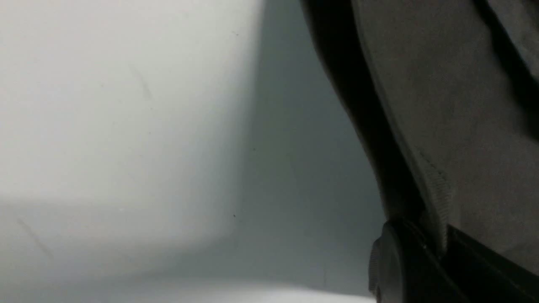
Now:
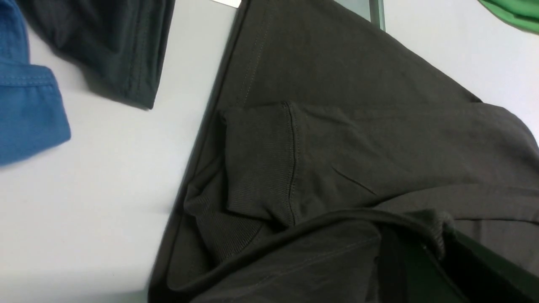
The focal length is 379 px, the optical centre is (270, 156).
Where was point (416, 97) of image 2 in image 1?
out of view
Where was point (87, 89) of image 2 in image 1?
out of view
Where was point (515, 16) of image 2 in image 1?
out of view
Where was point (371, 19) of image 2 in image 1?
out of view
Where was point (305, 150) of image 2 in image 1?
out of view
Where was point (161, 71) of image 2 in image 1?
out of view
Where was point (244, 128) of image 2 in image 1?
out of view
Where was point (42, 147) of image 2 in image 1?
out of view
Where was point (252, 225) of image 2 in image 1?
out of view
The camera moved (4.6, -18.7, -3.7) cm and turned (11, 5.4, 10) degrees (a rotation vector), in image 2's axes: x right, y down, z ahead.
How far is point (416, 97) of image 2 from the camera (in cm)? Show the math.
Match in image 1: out of view, so can't triangulate
Depth by eye ≈ 40.9 cm
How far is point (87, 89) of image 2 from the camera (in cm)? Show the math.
Match in image 1: out of view, so can't triangulate
Depth by eye ≈ 24.2 cm
